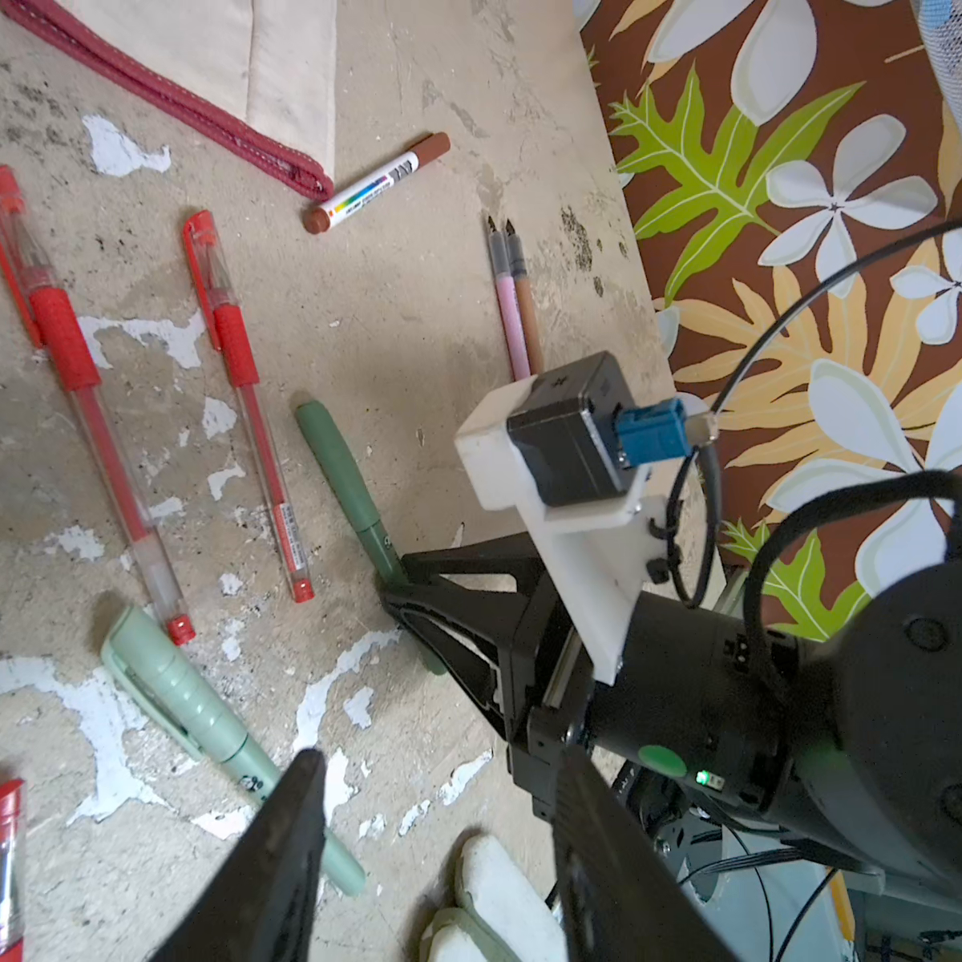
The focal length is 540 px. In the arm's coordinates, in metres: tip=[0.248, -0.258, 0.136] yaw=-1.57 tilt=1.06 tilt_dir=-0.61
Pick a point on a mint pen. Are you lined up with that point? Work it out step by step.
Mint pen: at (190, 708)
Where the gripper would land, going straight down: (170, 737)
Error right in the picture ≈ 0.002 m
Error up in the picture ≈ 0.008 m
Picture right, in the arm's axes = (cos(yaw), sin(yaw)) = (cos(-1.57), sin(-1.57)) = (0.001, -1.000)
Picture up, in the arm's axes = (-sin(yaw), cos(yaw)) = (1.000, 0.001)
Move = error right × picture right + error up × picture up = 0.002 × (0.001, -1.000) + 0.008 × (1.000, 0.001) = (0.008, -0.002) m
Goal = tip + move = (0.248, -0.258) + (0.008, -0.002) = (0.256, -0.260) m
Length of the move = √(0.008² + (-0.002)²) = 0.008 m
Lined up (within 0.02 m)? 0.008 < 0.02, so yes
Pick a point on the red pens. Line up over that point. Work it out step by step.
Red pens: at (66, 333)
Where the gripper would land, going straight down: (170, 737)
Error right in the picture ≈ -0.051 m
Error up in the picture ≈ 0.110 m
Picture right, in the arm's axes = (cos(yaw), sin(yaw)) = (cos(-1.57), sin(-1.57)) = (0.001, -1.000)
Picture up, in the arm's axes = (-sin(yaw), cos(yaw)) = (1.000, 0.001)
Move = error right × picture right + error up × picture up = -0.051 × (0.001, -1.000) + 0.110 × (1.000, 0.001) = (0.110, 0.051) m
Goal = tip + move = (0.248, -0.258) + (0.110, 0.051) = (0.358, -0.207) m
Length of the move = √(0.110² + 0.051²) = 0.121 m
Lined up to begin with (within 0.02 m)? 0.121 ≥ 0.02, so no
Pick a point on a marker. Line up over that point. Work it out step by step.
Marker: at (378, 179)
Where the gripper would land, going straight down: (170, 737)
Error right in the picture ≈ 0.062 m
Error up in the picture ≈ 0.246 m
Picture right, in the arm's axes = (cos(yaw), sin(yaw)) = (cos(-1.57), sin(-1.57)) = (0.001, -1.000)
Picture up, in the arm's axes = (-sin(yaw), cos(yaw)) = (1.000, 0.001)
Move = error right × picture right + error up × picture up = 0.062 × (0.001, -1.000) + 0.246 × (1.000, 0.001) = (0.246, -0.062) m
Goal = tip + move = (0.248, -0.258) + (0.246, -0.062) = (0.494, -0.320) m
Length of the move = √(0.246² + (-0.062)²) = 0.254 m
Lined up to begin with (within 0.02 m)? 0.254 ≥ 0.02, so no
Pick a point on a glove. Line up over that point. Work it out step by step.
Glove: at (208, 50)
Where the gripper would land, going straight down: (170, 737)
Error right in the picture ≈ -0.027 m (measured parallel to the ground, though from here the point appears right of the landing spot)
Error up in the picture ≈ 0.244 m
Picture right, in the arm's axes = (cos(yaw), sin(yaw)) = (cos(-1.57), sin(-1.57)) = (0.001, -1.000)
Picture up, in the arm's axes = (-sin(yaw), cos(yaw)) = (1.000, 0.001)
Move = error right × picture right + error up × picture up = -0.027 × (0.001, -1.000) + 0.244 × (1.000, 0.001) = (0.244, 0.027) m
Goal = tip + move = (0.248, -0.258) + (0.244, 0.027) = (0.492, -0.231) m
Length of the move = √(0.244² + 0.027²) = 0.245 m
Lined up to begin with (within 0.02 m)? 0.245 ≥ 0.02, so no
